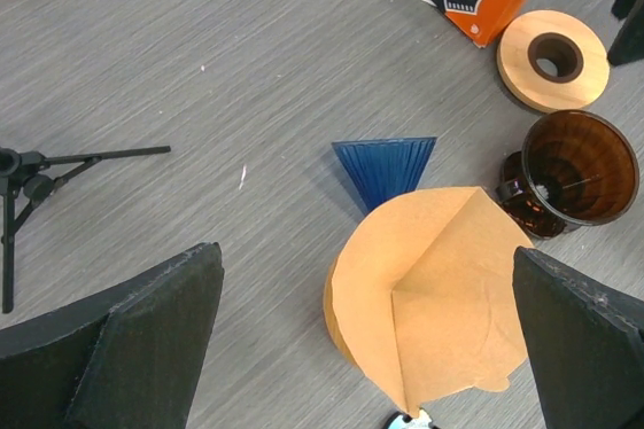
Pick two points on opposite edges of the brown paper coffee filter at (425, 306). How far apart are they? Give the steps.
Physical size ≈ 10.1 cm
Opposite edges: (420, 404), (431, 189)
Size in the image = sqrt((431 - 420)^2 + (404 - 189)^2) = 215 px
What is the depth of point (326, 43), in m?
0.523
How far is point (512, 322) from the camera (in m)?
0.258
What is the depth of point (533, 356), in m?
0.131
